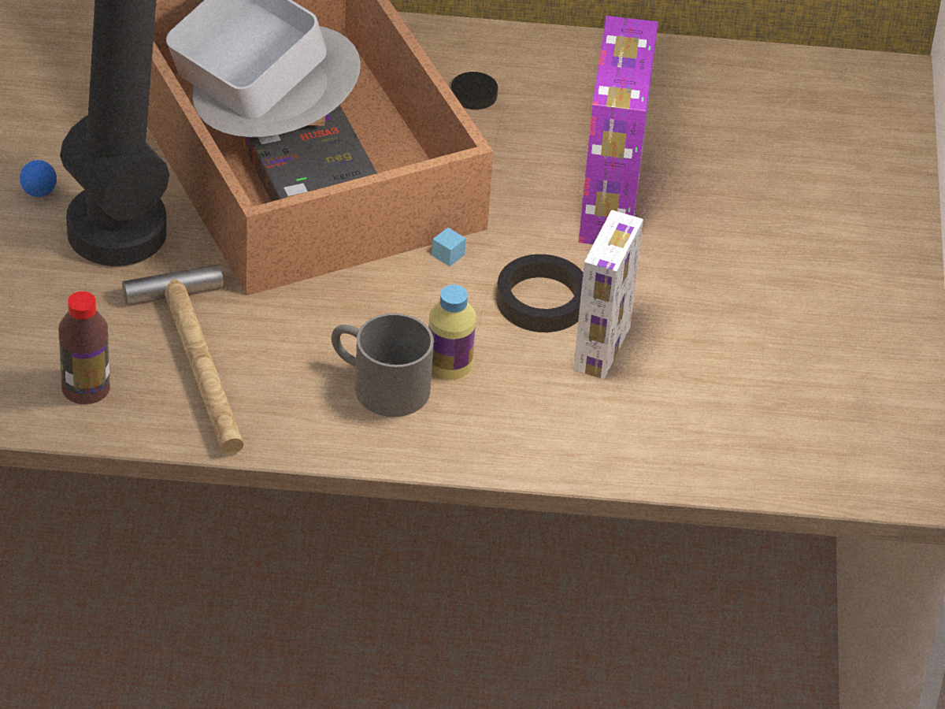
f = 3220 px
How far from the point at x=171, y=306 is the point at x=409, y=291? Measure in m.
0.27
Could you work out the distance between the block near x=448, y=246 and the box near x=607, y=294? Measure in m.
0.26
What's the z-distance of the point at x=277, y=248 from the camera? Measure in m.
3.60
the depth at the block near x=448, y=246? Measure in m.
3.66
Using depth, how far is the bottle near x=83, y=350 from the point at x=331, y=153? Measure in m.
0.47
